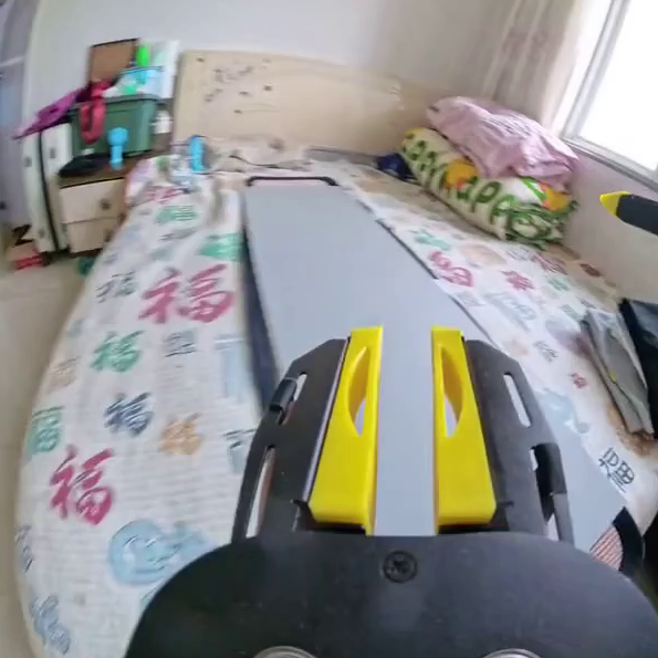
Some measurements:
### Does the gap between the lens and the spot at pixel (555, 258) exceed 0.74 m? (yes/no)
Yes

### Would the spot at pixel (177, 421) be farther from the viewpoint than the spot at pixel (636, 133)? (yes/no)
No

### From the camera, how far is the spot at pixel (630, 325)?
0.558 m from the camera.

